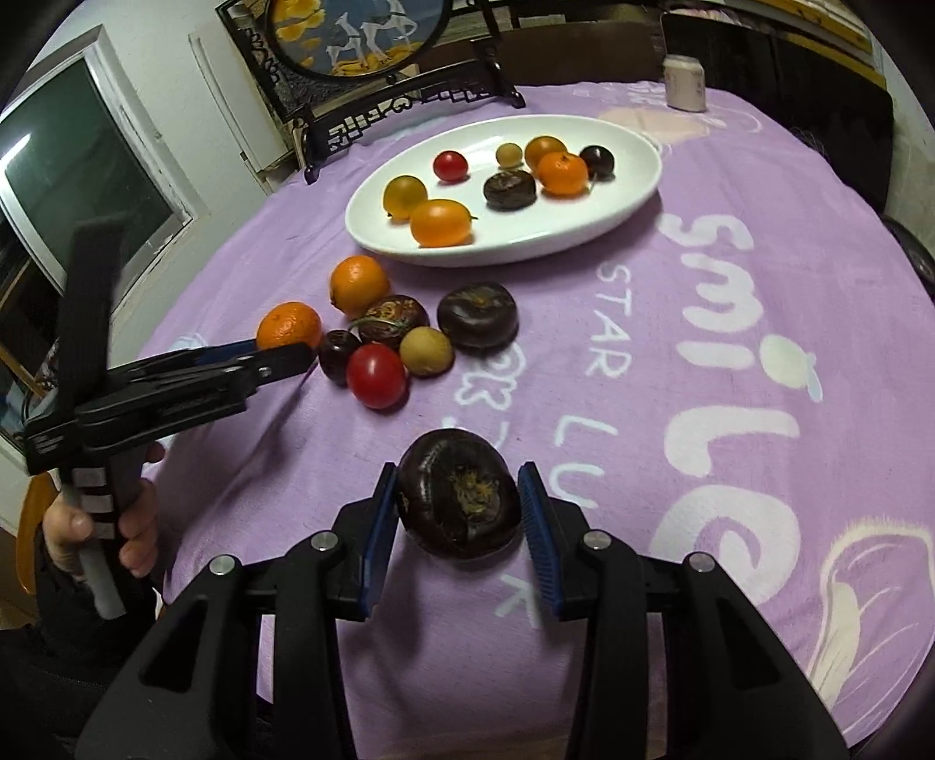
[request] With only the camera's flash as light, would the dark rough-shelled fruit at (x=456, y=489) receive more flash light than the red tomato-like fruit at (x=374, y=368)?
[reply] yes
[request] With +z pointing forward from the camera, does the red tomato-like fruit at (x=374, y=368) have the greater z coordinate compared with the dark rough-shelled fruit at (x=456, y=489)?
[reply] yes
